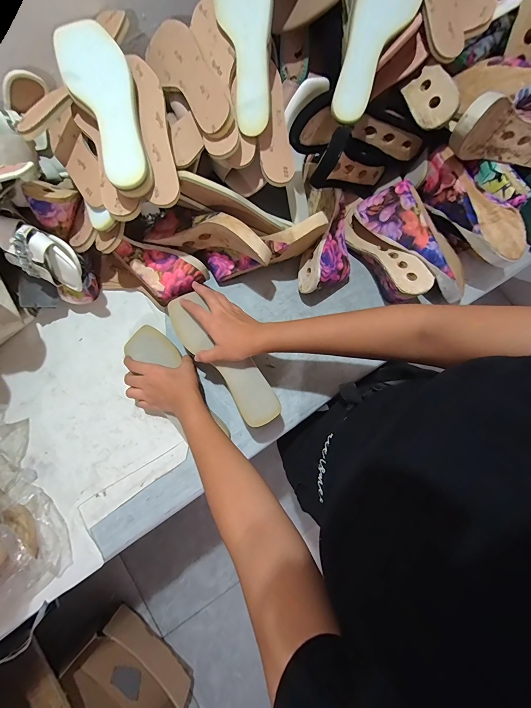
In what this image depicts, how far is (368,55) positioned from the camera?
1.400ft

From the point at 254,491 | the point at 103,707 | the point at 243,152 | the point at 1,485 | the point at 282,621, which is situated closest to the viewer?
the point at 282,621

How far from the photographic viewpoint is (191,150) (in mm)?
451

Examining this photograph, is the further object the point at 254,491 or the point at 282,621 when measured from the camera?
the point at 254,491

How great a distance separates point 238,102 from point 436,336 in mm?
421

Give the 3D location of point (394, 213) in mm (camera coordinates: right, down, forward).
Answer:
(214, -233, 506)

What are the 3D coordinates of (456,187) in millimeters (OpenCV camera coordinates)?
(310, -270, 494)

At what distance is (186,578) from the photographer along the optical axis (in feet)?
4.084

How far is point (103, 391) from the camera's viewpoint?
1.782ft

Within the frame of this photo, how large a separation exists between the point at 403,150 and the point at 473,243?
0.197 metres

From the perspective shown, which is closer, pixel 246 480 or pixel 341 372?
pixel 246 480

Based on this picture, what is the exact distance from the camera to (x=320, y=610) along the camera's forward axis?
8.66 inches

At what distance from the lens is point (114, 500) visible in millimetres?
510

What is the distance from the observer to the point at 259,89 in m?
0.423

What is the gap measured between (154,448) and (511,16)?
906 mm

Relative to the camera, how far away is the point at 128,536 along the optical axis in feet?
1.625

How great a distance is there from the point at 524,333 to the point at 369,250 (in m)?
0.350

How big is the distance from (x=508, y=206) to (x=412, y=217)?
14.7 cm

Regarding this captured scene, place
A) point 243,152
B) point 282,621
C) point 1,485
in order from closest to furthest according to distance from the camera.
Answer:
point 282,621 < point 243,152 < point 1,485

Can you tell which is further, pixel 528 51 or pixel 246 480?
pixel 528 51

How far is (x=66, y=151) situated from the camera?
47.7 cm

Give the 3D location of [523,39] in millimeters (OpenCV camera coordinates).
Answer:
(402, -490, 469)

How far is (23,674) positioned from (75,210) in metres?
1.364
